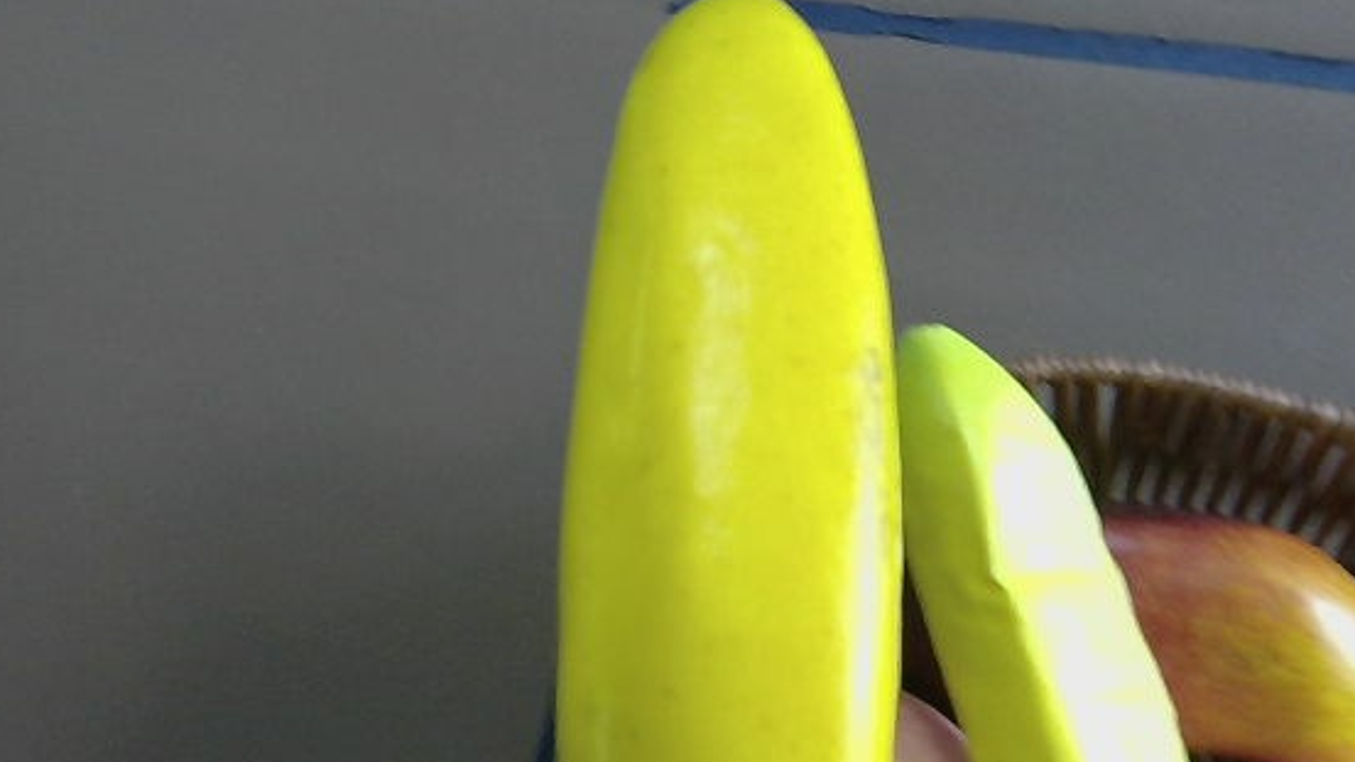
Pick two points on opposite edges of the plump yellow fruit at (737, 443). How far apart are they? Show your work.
Physical size ≈ 3.7 cm
Edge pixels: (572, 443), (895, 443)
Apparent size = 895 − 572 = 323 px
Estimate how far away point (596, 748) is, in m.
0.119
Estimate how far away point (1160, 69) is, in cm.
33.2
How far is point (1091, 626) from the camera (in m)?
0.215
